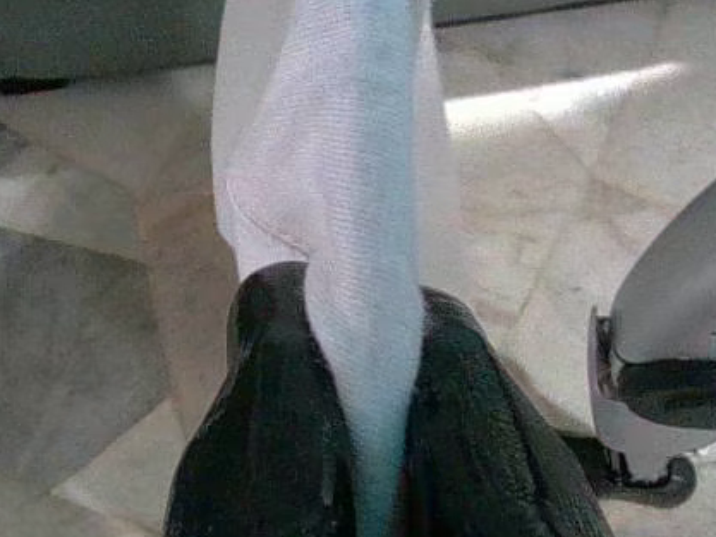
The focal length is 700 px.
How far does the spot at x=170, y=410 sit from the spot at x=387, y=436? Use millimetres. 758 mm.
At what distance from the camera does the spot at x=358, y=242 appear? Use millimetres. 67 mm.
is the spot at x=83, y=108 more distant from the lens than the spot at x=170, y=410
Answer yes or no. Yes.
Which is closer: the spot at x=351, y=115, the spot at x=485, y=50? The spot at x=351, y=115.
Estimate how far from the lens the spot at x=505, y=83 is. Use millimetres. 1009 mm.
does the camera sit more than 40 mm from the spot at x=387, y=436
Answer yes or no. Yes.
